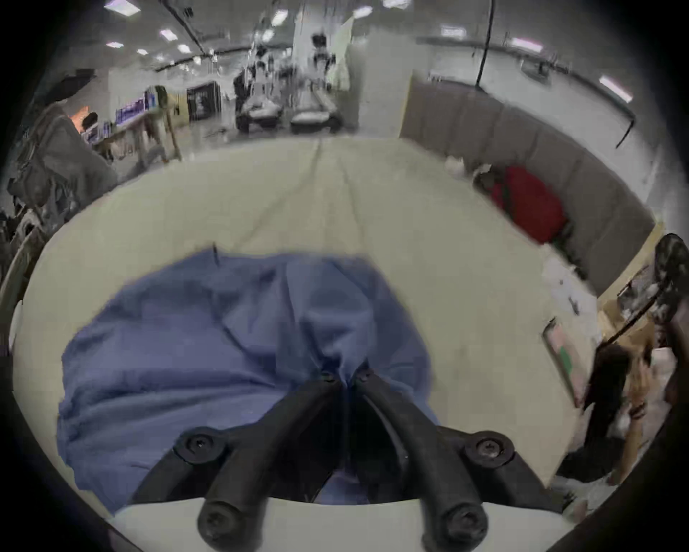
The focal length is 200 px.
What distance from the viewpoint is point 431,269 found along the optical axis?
0.275m

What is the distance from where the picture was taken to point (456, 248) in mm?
317

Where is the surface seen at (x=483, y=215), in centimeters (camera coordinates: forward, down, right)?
(43.0, -15.6, 35.3)

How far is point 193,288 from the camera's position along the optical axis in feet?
0.610

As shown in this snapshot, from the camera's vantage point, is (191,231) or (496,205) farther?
(496,205)

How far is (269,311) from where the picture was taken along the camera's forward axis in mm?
174

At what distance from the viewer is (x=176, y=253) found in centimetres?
23.9

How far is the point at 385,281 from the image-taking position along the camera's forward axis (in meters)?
0.250

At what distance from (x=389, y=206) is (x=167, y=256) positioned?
39.9 centimetres

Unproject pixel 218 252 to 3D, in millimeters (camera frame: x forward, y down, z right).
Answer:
(249, -33, -177)

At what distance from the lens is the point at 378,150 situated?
63.6 centimetres

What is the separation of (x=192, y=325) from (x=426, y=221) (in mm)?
392

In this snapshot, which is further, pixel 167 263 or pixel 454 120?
pixel 454 120

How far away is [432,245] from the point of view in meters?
0.311

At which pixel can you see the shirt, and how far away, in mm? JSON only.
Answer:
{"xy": [209, 353], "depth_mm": 146}

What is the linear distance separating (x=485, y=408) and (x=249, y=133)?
3.793 m

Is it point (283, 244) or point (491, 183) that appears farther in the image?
point (491, 183)

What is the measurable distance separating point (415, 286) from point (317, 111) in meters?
2.973
